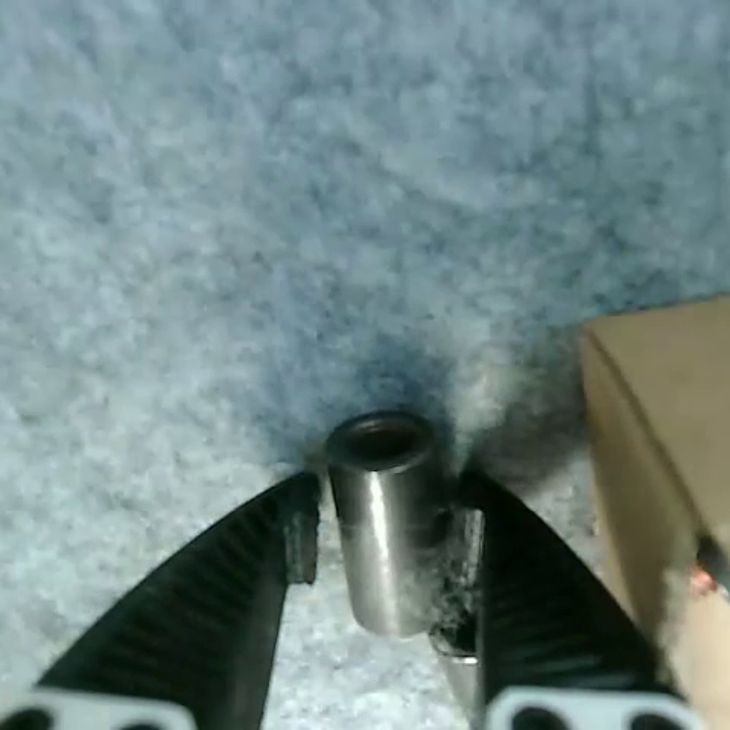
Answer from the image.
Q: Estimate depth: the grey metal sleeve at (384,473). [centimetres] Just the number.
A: 10
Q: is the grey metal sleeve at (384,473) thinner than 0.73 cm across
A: No
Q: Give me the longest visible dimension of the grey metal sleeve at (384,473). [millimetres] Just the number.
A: 36
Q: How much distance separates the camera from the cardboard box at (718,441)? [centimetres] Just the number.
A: 7
